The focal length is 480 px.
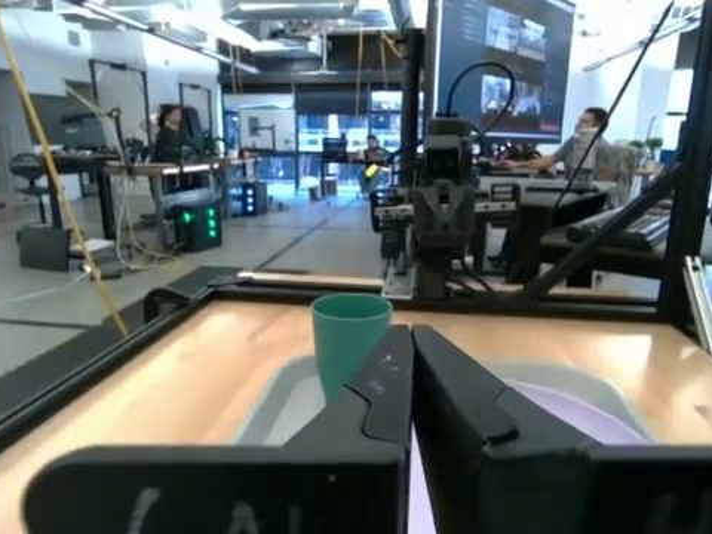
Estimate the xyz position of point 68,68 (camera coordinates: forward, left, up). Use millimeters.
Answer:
(5511, 3269, 2257)

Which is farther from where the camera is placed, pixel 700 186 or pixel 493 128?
pixel 493 128

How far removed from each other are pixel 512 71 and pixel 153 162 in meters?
4.59

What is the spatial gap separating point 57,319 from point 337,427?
370.9cm

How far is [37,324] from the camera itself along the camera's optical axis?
309.2 centimetres

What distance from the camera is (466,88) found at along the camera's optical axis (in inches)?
47.44

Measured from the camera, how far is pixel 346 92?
609.9 cm

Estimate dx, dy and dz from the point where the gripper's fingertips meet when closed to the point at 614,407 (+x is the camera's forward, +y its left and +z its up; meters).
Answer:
(0.348, -0.239, -0.116)

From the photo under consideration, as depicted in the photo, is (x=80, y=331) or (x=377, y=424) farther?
(x=80, y=331)

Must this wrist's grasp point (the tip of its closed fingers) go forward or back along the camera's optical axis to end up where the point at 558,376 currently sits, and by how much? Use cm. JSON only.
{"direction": "forward", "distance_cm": 41.9}

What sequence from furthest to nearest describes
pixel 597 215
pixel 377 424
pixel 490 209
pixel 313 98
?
pixel 313 98, pixel 597 215, pixel 490 209, pixel 377 424

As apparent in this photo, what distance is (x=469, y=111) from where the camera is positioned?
1.24 metres

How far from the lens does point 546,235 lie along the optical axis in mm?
1058

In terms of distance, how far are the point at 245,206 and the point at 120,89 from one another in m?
1.89

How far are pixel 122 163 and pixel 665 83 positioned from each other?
5494mm

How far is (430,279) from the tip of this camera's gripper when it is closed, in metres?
0.67

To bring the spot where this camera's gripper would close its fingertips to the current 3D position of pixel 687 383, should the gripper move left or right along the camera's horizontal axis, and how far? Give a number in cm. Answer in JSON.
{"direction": "right", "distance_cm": 37.0}

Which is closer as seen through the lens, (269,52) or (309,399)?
(309,399)

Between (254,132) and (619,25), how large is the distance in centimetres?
433.6

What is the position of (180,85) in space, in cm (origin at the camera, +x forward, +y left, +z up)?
(602.5, 218.8, 226.5)

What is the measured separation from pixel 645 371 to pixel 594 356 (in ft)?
0.20

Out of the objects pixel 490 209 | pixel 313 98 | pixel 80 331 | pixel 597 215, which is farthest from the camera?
pixel 313 98

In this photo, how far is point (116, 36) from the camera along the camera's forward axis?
18.748 ft

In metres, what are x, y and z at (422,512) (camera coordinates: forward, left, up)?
(0.339, -0.047, -0.176)

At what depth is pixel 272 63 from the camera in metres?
6.18

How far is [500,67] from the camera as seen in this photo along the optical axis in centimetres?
128.5

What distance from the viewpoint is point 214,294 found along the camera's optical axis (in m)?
0.82
